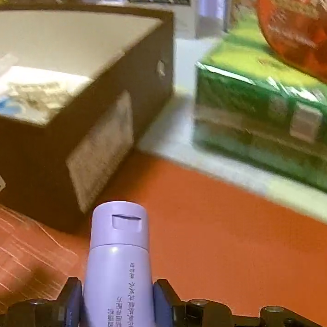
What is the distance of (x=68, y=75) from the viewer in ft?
1.616

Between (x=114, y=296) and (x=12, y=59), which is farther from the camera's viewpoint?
(x=12, y=59)

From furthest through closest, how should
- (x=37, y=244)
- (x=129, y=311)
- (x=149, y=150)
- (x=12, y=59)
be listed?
(x=12, y=59), (x=149, y=150), (x=37, y=244), (x=129, y=311)

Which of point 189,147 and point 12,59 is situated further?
point 12,59

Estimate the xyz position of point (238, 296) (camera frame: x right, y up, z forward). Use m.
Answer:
(0.060, -0.100, 0.248)

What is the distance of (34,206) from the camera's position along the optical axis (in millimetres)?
280

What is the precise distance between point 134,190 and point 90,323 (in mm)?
216

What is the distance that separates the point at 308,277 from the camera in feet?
0.855

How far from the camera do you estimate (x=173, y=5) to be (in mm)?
557

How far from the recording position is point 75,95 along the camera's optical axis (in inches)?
9.19

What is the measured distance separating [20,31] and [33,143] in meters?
0.334

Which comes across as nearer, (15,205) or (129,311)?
(129,311)

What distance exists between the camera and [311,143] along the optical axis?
0.984ft

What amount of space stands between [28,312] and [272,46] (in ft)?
1.083

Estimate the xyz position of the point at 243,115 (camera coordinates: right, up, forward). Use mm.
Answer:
(76, 46, 319)

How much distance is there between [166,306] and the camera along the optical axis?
0.105 m

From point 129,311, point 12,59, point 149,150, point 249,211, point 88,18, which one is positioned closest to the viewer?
point 129,311

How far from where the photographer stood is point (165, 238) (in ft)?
0.945

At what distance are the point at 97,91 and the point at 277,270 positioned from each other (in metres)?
0.204

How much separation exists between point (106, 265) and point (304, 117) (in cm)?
23.3

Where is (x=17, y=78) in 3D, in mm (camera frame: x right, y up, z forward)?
(-223, 138, 493)

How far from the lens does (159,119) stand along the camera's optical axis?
0.411 metres

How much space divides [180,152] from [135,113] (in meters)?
0.065
